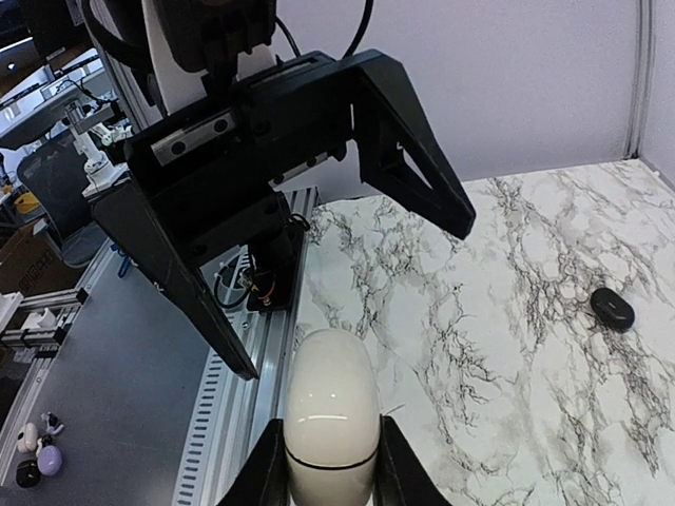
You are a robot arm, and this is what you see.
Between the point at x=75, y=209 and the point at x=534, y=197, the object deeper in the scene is the point at x=75, y=209.
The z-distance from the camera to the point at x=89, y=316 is 61.5 cm.
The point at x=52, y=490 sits 33.5 cm from the camera.
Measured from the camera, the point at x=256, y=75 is 14.5 cm away.
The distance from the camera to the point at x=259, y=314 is 51.2 cm.
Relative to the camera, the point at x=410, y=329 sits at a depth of 42.8 cm.
